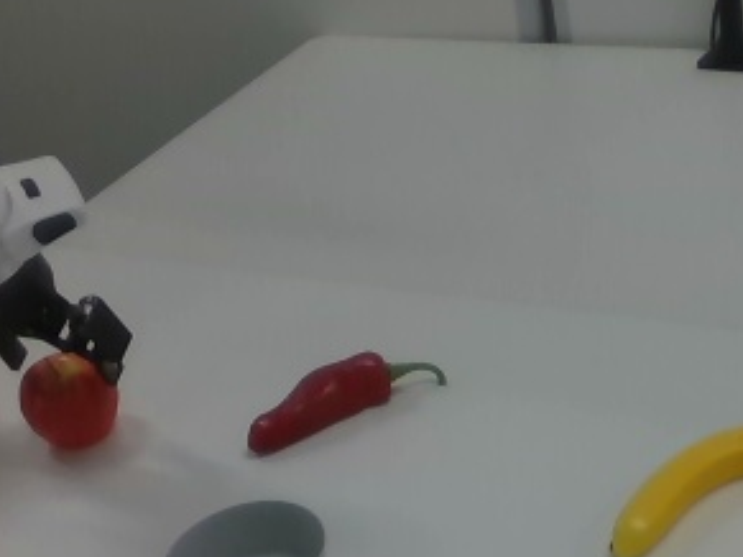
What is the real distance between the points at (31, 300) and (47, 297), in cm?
1.7
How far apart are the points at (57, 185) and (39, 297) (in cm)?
9.5
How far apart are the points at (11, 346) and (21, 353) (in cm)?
1.8
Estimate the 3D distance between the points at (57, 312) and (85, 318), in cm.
2.7
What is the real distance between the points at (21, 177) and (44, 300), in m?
0.100
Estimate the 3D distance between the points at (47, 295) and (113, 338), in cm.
7.1
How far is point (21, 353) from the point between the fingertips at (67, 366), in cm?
4.4
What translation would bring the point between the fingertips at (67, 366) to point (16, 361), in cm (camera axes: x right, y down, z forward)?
-4.4, -0.4, 0.2
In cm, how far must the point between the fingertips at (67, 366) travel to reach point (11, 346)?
4.9
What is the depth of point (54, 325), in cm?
124.0
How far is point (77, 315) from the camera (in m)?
1.227
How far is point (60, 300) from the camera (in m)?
1.236
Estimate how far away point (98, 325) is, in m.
1.235
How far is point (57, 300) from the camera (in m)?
1.232
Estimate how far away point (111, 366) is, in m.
1.289
